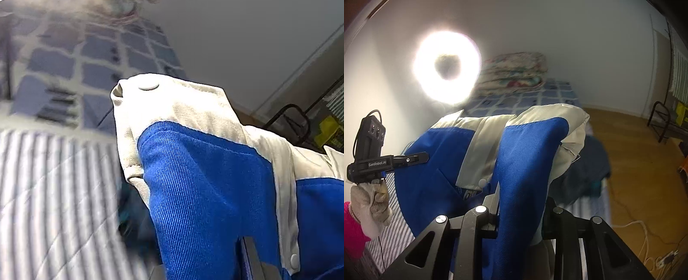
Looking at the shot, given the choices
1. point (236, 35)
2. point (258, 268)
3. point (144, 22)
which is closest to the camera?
point (258, 268)

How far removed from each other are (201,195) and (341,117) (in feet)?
7.515

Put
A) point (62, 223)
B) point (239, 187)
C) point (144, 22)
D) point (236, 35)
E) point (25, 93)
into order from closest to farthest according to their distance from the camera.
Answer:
1. point (239, 187)
2. point (62, 223)
3. point (25, 93)
4. point (144, 22)
5. point (236, 35)

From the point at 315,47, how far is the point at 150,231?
6.890ft

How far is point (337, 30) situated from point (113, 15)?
6.098ft

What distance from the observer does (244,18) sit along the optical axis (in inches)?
58.73

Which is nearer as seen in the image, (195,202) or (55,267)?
(195,202)

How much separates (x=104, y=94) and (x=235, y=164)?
19.56 inches

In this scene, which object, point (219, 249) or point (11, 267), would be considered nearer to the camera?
point (219, 249)

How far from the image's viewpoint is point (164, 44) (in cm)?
112.5

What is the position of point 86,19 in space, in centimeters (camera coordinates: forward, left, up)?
(78.3, 31.4, 43.1)

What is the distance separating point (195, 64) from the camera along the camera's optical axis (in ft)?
5.541

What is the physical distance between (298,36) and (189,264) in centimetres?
204.5

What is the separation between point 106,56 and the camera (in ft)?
2.372

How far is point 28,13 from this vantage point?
0.658 metres

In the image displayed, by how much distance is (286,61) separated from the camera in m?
1.835

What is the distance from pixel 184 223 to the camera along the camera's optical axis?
0.302 ft

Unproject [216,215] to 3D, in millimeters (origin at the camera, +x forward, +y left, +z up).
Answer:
(101, -18, -32)

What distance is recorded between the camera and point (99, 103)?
1.770 feet

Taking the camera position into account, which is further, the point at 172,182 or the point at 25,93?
the point at 25,93

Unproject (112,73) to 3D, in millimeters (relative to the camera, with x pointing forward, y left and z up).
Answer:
(667, 168, 186)

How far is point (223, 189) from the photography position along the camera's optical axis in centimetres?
12.0

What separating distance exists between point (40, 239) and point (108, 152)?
0.203m
